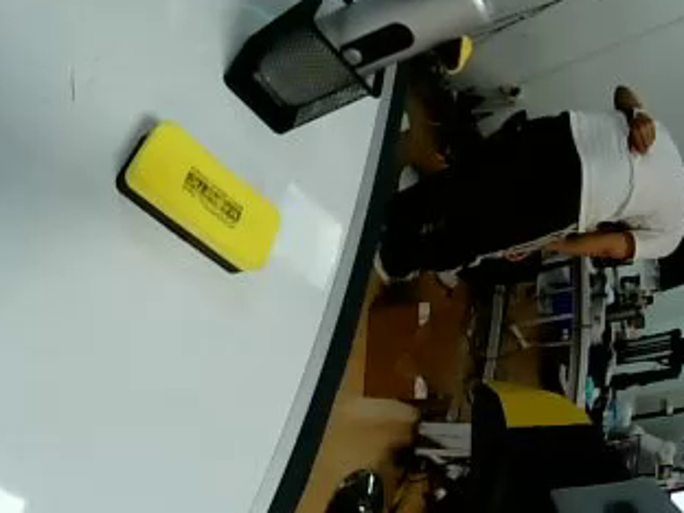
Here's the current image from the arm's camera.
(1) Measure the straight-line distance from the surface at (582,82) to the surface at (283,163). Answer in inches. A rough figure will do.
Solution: about 115in
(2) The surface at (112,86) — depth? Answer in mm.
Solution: about 257mm
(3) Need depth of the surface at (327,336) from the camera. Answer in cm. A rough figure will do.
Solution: about 38cm
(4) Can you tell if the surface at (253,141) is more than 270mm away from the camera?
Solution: yes
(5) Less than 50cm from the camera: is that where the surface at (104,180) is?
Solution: yes
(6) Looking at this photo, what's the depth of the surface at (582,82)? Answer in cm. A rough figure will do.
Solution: about 257cm
